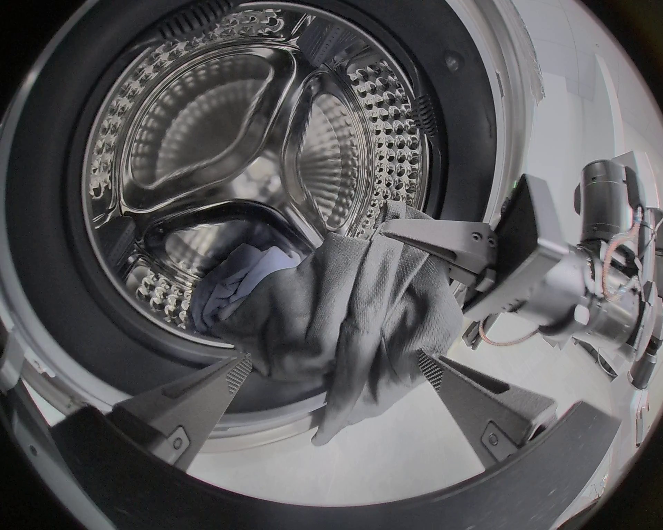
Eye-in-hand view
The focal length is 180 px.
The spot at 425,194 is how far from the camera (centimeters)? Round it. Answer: Around 17 cm.
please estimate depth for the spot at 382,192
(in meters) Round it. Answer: Around 0.37 m.
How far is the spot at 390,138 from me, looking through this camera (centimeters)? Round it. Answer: Around 29 cm.
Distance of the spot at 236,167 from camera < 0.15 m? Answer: no
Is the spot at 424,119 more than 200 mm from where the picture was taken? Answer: no
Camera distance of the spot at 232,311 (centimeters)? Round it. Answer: 21 cm.
